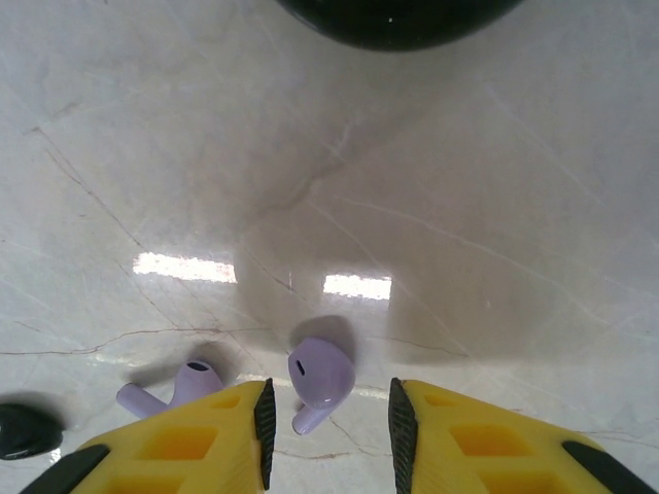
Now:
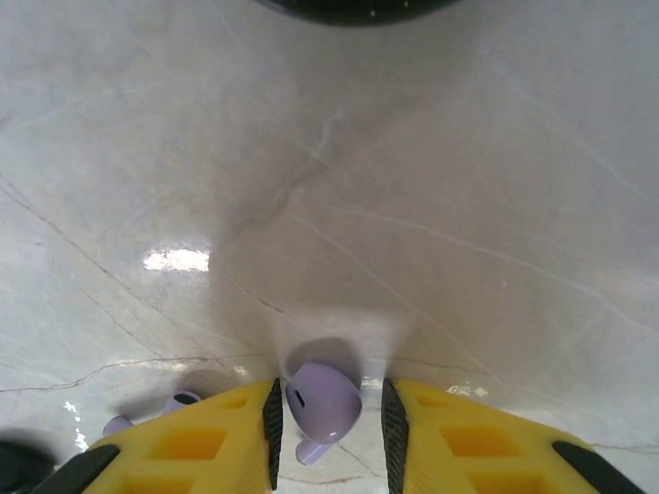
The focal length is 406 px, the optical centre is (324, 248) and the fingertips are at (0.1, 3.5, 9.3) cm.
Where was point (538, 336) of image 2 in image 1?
[513, 323]
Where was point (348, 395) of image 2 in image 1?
[344, 370]
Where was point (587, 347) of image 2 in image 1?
[554, 336]
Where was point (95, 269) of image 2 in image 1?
[130, 241]
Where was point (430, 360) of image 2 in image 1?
[419, 342]
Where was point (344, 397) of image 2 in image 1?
[340, 372]
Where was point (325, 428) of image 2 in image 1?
[323, 396]
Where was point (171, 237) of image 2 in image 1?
[202, 216]
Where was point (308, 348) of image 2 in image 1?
[312, 324]
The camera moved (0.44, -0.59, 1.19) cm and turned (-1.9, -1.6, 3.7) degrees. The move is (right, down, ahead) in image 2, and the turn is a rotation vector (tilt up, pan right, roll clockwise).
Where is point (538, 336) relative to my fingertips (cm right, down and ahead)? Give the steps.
Same point in image 1: (513, 323)
Lens distortion: small
With the camera's turn undone = (513, 323) rotated by (1.9, 1.6, -3.7) degrees = (530, 297)
Disparity in y = 297 - 336 = -39 px
Pixels from centre = 297 - 248 = 49 px
Depth = (focal length * move down - pixels from centre * move ahead) / disparity = (406 * (-0.59) - 49 * 1.19) / (-39) = (-239.54 - 58.31) / (-39) = -297.85 / (-39) = 7.6 cm
Right of the camera = (x - centre x) * depth / focal length = (538 - 324) * 7.6 / 406 = 4.0 cm
Down from the camera = (y - centre y) * depth / focal length = (336 - 248) * 7.6 / 406 = 1.6 cm
Offset = (right, down, depth) - fingertips = (4.0, 1.6, 7.6) - (0.1, 3.5, 9.3) = (3.9, -1.9, -1.7) cm
Between the fingers? no
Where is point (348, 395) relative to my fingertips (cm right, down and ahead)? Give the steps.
Same point in image 1: (344, 370)
Lens distortion: small
With the camera's turn undone = (344, 370) rotated by (1.9, 1.6, -3.7) degrees = (362, 354)
Disparity in y = 354 - 395 = -41 px
Pixels from centre = 354 - 248 = 106 px
Depth = (focal length * move down - pixels from centre * move ahead) / disparity = (406 * (-0.59) - 106 * 1.19) / (-41) = (-239.54 - 126.14) / (-41) = -365.68 / (-41) = 8.9 cm
Right of the camera = (x - centre x) * depth / focal length = (348 - 324) * 8.9 / 406 = 0.5 cm
Down from the camera = (y - centre y) * depth / focal length = (395 - 248) * 8.9 / 406 = 3.2 cm
Offset = (right, down, depth) - fingertips = (0.5, 3.2, 8.9) - (0.1, 3.5, 9.3) = (0.4, -0.3, -0.4) cm
Between the fingers? yes
